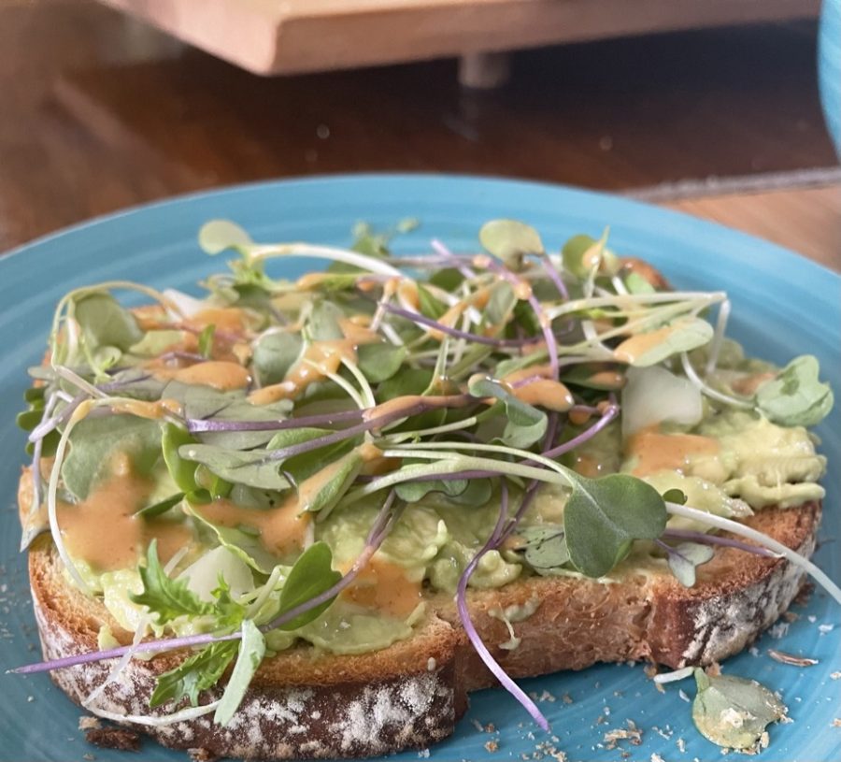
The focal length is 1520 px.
how long is the thing, the purple sprout stem located at (204,639)
(Unit: mm) -> 58 mm
Can you estimate how far the bread crumb located at (113,739) is from the purple sprout stem located at (204,639) in mm? -> 23 mm
